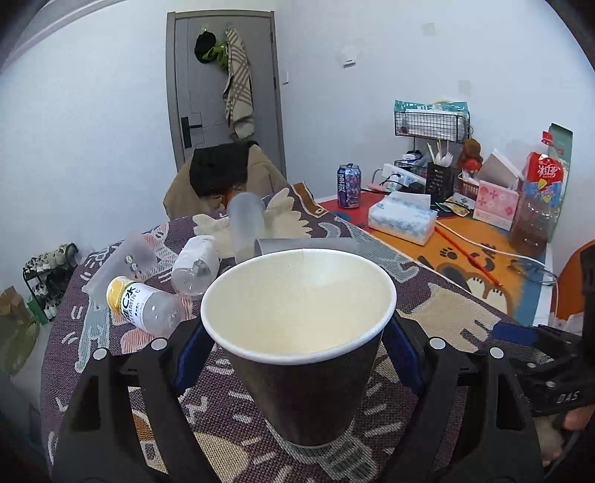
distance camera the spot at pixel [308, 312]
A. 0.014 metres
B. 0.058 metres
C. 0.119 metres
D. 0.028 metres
C.
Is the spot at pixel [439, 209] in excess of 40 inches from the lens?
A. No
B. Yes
A.
